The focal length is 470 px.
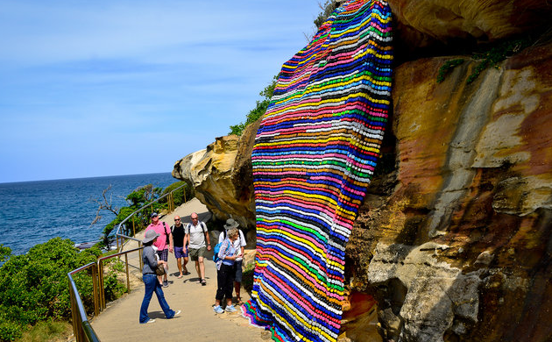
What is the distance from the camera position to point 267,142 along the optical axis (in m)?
8.44

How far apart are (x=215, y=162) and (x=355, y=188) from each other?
607 centimetres

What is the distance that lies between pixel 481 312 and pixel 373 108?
320cm

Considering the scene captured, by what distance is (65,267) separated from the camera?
977 cm

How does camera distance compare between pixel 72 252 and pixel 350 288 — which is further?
pixel 72 252

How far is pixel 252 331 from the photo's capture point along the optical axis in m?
6.83

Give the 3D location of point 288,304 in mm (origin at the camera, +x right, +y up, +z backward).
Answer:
(177, -1827, -6434)

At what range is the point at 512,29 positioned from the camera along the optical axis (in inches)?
192

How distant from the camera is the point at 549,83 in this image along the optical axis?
4020 millimetres

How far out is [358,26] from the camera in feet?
22.0

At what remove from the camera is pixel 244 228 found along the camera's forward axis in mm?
12311

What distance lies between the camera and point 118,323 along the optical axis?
7.72m

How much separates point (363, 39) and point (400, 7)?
84 cm

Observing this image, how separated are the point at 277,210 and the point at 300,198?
2.35 ft

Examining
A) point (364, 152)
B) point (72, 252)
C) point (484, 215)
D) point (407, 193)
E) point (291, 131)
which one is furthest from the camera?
point (72, 252)

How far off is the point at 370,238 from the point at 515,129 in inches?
83.1

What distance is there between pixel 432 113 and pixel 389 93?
1.07 metres

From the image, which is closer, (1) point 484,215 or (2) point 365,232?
(1) point 484,215

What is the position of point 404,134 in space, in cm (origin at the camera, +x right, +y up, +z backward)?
(155, 44, -565)

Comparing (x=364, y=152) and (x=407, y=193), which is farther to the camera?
(x=364, y=152)

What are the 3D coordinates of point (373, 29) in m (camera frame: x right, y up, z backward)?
(1.32, 1.91, -6.33)

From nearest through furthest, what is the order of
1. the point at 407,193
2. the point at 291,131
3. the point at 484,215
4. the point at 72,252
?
the point at 484,215 → the point at 407,193 → the point at 291,131 → the point at 72,252

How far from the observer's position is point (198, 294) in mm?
9266
